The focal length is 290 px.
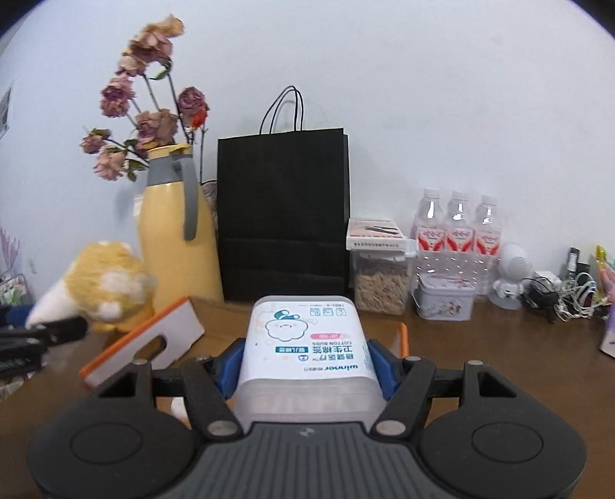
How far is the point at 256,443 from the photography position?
51mm

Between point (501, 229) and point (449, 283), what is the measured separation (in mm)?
175

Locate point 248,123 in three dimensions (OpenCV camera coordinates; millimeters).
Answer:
(-135, -343, 566)

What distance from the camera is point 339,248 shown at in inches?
19.74

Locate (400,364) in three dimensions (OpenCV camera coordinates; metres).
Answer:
(0.033, 0.032, 0.097)

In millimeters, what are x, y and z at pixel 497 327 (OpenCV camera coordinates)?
(349, 95, 442)

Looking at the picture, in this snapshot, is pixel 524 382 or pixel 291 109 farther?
pixel 291 109

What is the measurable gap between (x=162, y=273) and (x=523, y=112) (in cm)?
79.3

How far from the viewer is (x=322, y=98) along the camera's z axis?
51.7 centimetres

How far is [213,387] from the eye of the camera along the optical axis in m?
0.07

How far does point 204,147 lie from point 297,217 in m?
0.32

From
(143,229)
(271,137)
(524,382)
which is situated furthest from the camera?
(271,137)

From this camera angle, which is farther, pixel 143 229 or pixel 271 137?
pixel 271 137

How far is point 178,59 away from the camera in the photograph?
0.53m

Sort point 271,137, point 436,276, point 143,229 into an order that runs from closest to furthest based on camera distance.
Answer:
point 143,229
point 271,137
point 436,276

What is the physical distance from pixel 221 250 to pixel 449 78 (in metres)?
0.61

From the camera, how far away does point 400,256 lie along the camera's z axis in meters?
0.45

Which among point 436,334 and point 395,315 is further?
point 395,315

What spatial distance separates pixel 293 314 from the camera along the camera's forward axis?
0.412 feet

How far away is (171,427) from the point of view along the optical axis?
0.169 feet

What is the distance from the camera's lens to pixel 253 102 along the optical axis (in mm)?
547

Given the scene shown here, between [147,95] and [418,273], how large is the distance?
2.669 feet

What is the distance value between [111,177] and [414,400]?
60.5 cm
